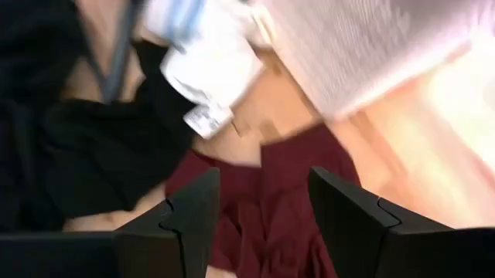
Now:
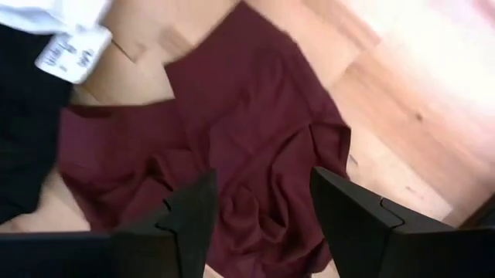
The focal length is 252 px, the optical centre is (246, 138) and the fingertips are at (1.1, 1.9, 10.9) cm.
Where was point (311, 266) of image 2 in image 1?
out of view
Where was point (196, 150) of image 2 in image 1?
[263, 207]
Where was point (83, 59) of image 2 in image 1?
[213, 124]
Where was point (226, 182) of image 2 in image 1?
[278, 238]
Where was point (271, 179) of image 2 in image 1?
[311, 247]
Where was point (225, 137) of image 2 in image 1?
[289, 206]
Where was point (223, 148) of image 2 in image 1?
[284, 212]
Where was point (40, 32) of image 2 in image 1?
[194, 101]
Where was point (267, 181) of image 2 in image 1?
[309, 248]
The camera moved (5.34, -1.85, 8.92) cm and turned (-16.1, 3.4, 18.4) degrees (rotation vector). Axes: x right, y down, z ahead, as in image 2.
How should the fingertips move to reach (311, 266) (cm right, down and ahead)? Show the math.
In image 1: out of view, so can't triangulate
Depth ≈ 18.3 cm
Right of the camera = (x − centre x) × depth / focal length = (311 − 246) × 18.3 / 252 = 4.7 cm
Down from the camera = (y − centre y) × depth / focal length = (266 − 138) × 18.3 / 252 = 9.3 cm
Offset = (right, down, depth) − fingertips = (4.7, 9.3, 18.3) − (1.1, 1.9, 10.9) = (3.6, 7.4, 7.4) cm
Between the fingers? no
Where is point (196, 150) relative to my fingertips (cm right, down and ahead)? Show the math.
In image 1: (263, 207)
Lens distortion: small
Corrected for the turn = (263, 207) rotated by (16.1, -3.4, -18.4) degrees = (257, 129)
Parallax in x = 257 − 196 = 61 px
Pixels from centre = 257 − 246 = 11 px
Depth = (focal length × move right − pixels from centre × move ahead) / parallax = (252 × 5.34 − 11 × 8.92) / 61 = (1345.68 − 98.12) / 61 = 1247.56 / 61 = 20.5 cm
Right of the camera = (x − centre x) × depth / focal length = (196 − 246) × 20.5 / 252 = -4.1 cm
Down from the camera = (y − centre y) × depth / focal length = (150 − 138) × 20.5 / 252 = 1.0 cm
Offset = (right, down, depth) − fingertips = (-4.1, 1.0, 20.5) − (1.1, 1.9, 10.9) = (-5.2, -0.9, 9.6) cm
Between the fingers? no
